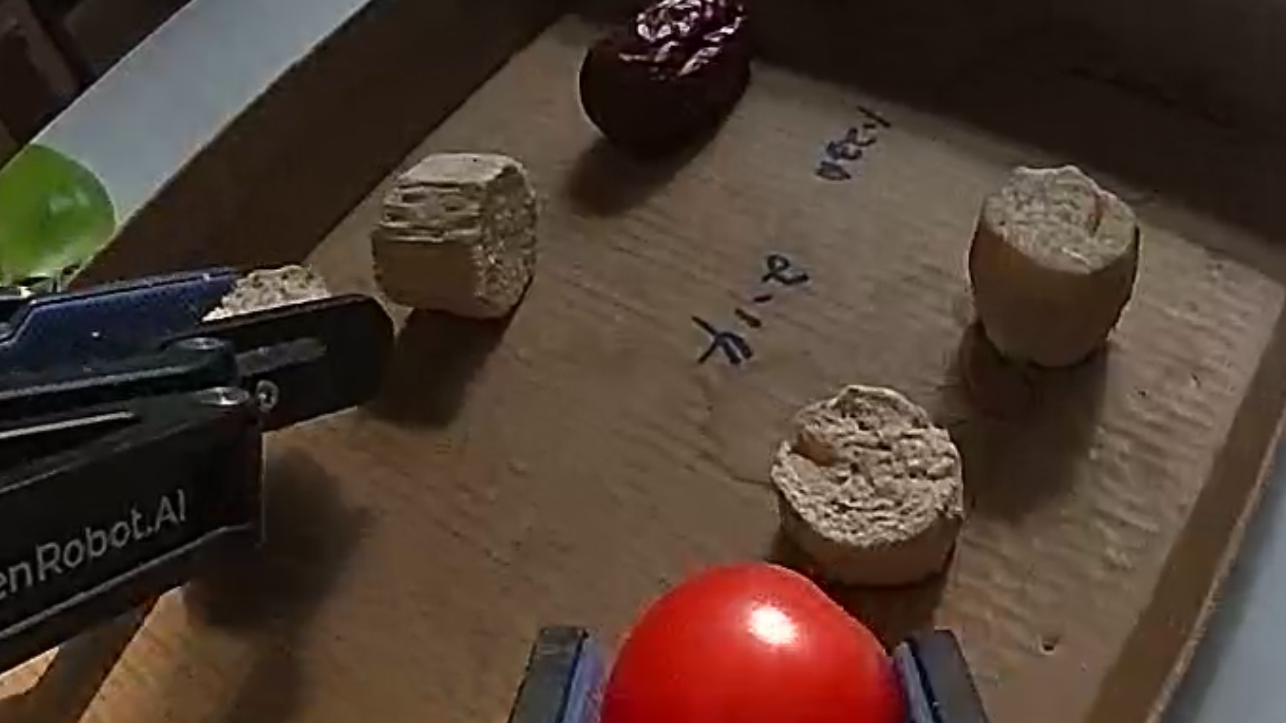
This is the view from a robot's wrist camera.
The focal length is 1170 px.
To shove the round chunk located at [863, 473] toward the middle of the image, which side of it do you press on, right or left? right
After exchanging the two side halves of this picture, would the left half contain the round chunk? yes
